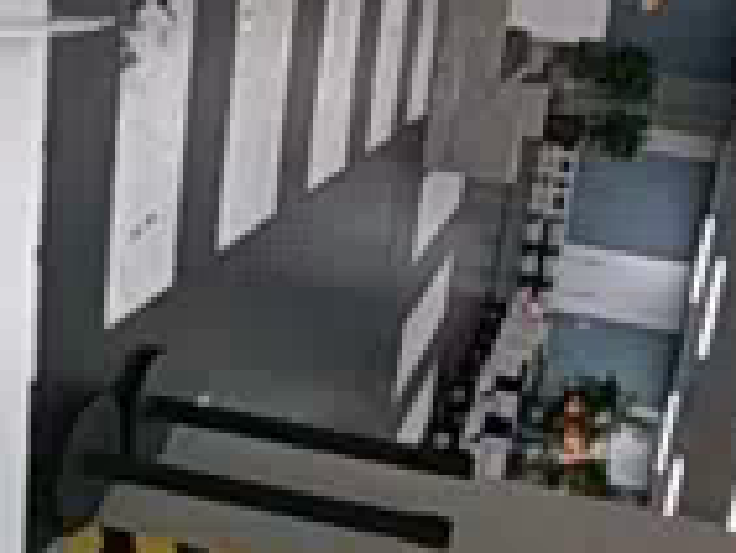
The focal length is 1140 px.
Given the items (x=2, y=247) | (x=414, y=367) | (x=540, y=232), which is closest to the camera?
(x=2, y=247)

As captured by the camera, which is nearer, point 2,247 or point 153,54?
point 2,247

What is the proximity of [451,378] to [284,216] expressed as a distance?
250.51 inches

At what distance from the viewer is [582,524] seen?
3.093 metres

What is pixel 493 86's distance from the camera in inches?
287.49

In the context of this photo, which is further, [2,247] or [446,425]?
[446,425]

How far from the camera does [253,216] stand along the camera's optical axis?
368.0cm

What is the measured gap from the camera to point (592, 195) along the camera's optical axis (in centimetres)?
1542.3

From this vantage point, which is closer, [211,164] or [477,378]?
[211,164]

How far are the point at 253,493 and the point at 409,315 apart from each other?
4.699 m

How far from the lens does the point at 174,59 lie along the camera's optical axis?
2812 mm

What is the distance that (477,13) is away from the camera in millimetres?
6939

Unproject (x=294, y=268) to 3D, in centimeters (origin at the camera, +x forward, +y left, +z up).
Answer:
(432.8, 27.2, 3.3)

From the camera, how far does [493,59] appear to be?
7.215 meters

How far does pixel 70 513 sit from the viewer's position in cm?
267.0

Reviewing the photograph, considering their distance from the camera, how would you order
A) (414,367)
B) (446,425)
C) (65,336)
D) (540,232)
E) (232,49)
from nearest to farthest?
1. (65,336)
2. (232,49)
3. (414,367)
4. (446,425)
5. (540,232)

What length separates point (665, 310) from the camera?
15375mm

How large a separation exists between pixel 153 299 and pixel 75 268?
49.2 cm

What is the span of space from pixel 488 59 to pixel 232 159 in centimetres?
407.0

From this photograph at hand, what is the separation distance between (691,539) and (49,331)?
1.779 m

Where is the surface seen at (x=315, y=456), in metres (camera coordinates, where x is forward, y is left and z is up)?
(3.378, 0.150, -0.530)

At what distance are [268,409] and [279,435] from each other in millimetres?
1345

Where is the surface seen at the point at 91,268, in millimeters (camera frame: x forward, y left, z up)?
(2590, 621, 20)
